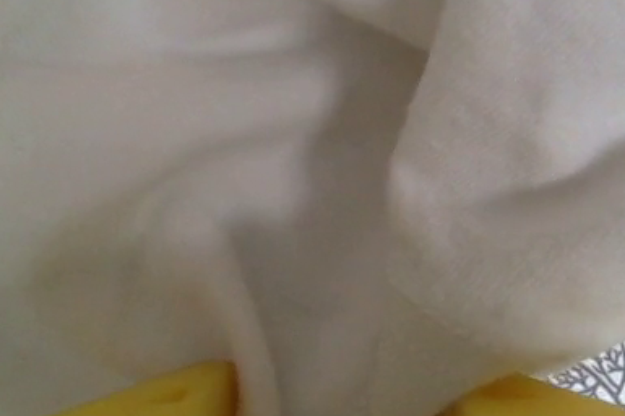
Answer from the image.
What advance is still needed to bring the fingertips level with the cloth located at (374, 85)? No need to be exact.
For the fingertips to be even with the cloth, the arm must advance 1 inch.
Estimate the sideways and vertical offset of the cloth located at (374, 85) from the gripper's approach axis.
To line the gripper up with the cloth located at (374, 85) in its own frame, it should move 0.2 inches right and 1.5 inches up.
